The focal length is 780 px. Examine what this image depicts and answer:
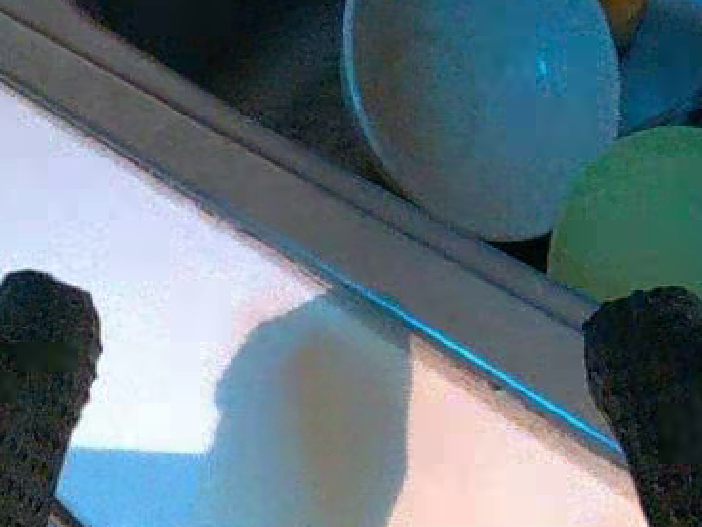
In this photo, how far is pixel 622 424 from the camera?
94 mm

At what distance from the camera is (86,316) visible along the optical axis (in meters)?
0.09

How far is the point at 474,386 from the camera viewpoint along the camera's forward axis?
142mm

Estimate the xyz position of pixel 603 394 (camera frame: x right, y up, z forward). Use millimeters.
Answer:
(31, -16, 98)

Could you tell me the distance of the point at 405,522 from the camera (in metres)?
0.13

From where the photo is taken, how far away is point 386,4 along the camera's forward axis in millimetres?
347

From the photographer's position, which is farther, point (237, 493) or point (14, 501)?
point (237, 493)

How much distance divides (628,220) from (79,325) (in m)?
0.30

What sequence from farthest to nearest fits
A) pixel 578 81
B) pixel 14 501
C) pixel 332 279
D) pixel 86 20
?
pixel 578 81 → pixel 86 20 → pixel 332 279 → pixel 14 501

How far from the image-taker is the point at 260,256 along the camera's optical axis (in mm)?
160

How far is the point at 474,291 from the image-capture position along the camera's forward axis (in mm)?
151

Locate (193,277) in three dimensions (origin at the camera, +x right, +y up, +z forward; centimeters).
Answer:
(-3.3, -0.3, 15.8)

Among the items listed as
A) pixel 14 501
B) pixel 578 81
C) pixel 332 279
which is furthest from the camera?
pixel 578 81

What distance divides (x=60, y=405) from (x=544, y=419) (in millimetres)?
86

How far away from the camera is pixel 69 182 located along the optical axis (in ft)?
0.58

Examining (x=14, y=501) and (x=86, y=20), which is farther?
(x=86, y=20)

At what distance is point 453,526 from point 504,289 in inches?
1.81

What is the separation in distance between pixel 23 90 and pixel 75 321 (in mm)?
125

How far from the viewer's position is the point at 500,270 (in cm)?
15.4

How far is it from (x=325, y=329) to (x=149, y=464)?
4.1 cm

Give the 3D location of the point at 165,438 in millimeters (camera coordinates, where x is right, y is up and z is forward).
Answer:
(-35, -32, 139)

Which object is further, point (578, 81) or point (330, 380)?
point (578, 81)

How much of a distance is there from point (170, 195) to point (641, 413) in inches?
4.50
